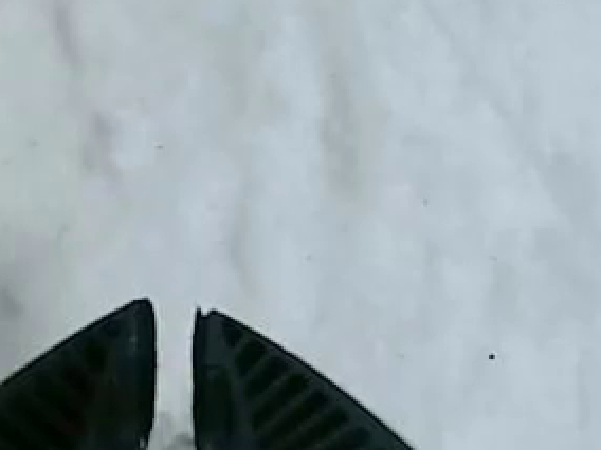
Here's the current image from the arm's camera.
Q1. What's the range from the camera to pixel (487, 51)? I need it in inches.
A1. 9.5 in.

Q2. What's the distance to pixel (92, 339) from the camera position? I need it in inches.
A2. 5.1 in.

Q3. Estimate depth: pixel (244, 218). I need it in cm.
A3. 20.7 cm.

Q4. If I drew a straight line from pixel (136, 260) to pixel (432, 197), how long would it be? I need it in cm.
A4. 7.3 cm.

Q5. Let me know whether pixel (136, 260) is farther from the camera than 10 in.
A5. Nope.

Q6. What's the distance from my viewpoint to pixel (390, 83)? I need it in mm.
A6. 230 mm.

